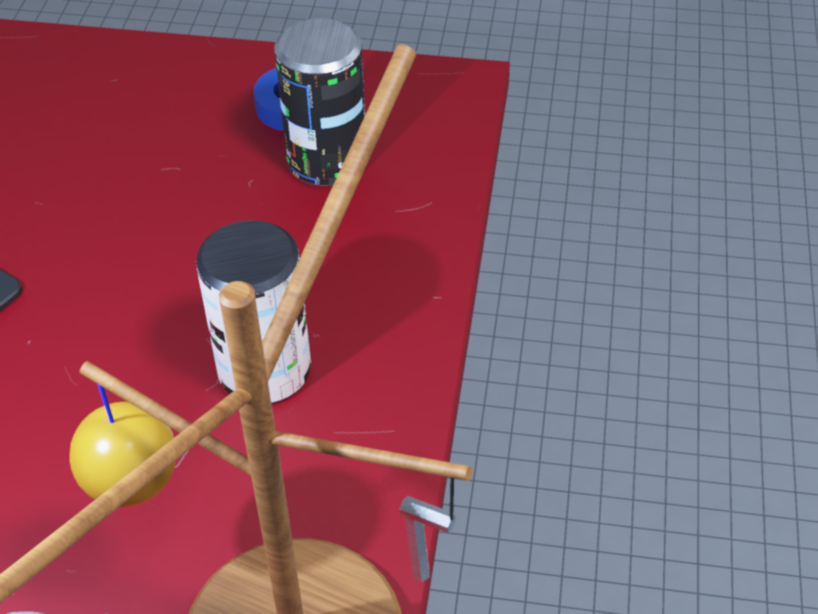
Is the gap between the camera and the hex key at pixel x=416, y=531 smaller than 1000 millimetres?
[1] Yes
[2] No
[1]

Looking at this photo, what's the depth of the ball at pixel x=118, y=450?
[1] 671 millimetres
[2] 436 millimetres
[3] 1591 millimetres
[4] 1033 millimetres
[1]

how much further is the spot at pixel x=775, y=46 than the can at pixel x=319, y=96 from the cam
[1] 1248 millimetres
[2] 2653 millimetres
[1]

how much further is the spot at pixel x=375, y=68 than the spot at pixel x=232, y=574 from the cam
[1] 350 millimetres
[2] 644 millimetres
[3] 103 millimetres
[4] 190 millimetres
[1]

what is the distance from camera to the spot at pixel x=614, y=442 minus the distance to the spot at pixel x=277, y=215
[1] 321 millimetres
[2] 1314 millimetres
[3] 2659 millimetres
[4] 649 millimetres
[4]

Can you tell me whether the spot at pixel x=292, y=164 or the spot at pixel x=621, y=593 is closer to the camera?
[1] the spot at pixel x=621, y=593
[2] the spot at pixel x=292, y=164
[2]

